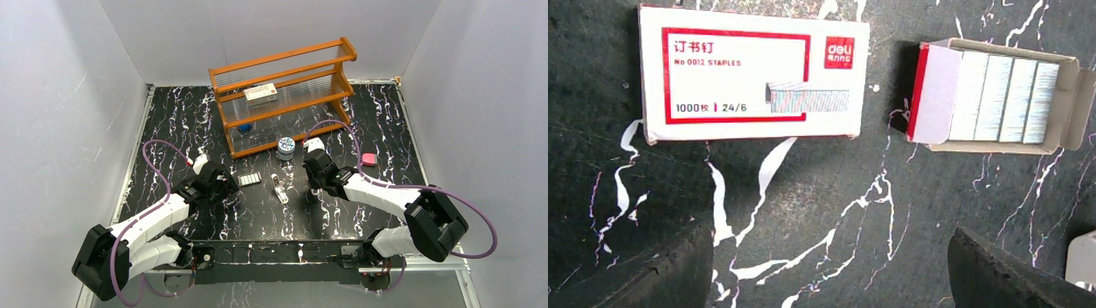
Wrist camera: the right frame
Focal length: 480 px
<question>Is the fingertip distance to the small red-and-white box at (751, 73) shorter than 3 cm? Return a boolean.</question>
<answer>False</answer>
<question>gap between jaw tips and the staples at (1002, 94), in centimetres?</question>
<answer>9.8 cm</answer>
